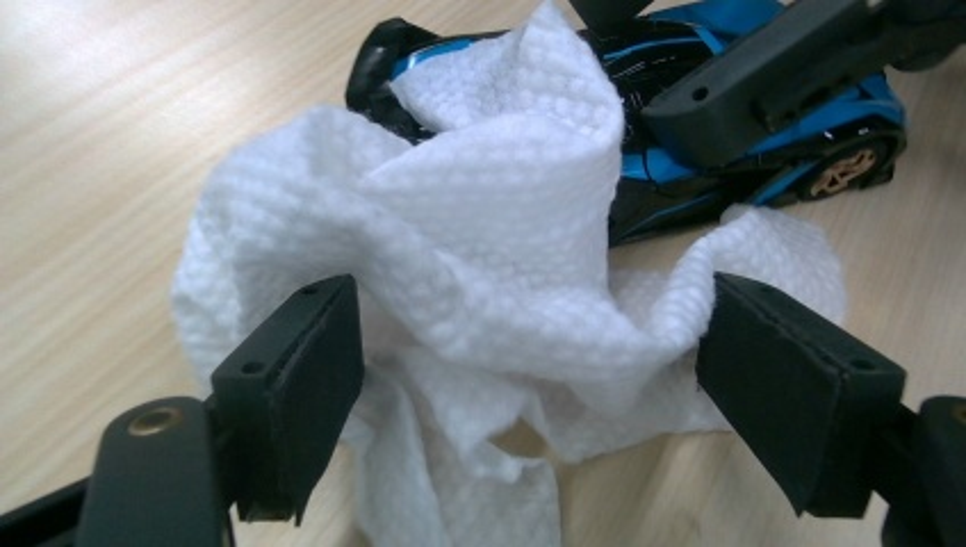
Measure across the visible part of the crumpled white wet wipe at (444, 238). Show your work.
Real size ≈ 8.9 cm
Endpoints: (314, 108), (645, 439)
Apparent size = √((645 − 314)² + (439 − 108)²) = 468 px
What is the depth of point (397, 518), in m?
0.088
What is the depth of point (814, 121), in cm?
11.6
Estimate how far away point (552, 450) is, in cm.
9.9
